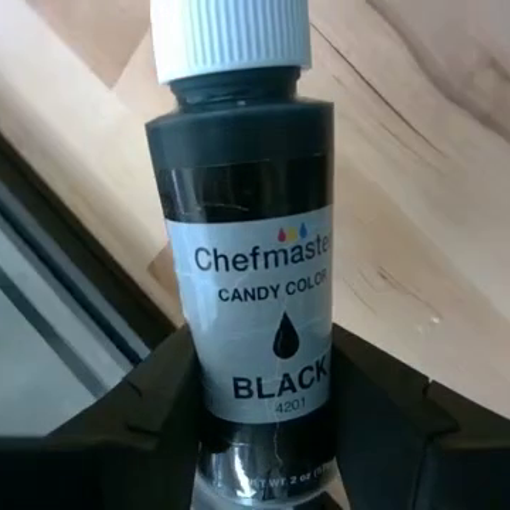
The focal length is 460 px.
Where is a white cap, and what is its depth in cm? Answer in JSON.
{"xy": [216, 36], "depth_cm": 6.7}
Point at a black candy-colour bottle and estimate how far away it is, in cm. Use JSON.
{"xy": [241, 142], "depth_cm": 6.9}
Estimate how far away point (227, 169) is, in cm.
7.0
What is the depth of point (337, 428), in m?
0.090
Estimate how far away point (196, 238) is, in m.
0.076
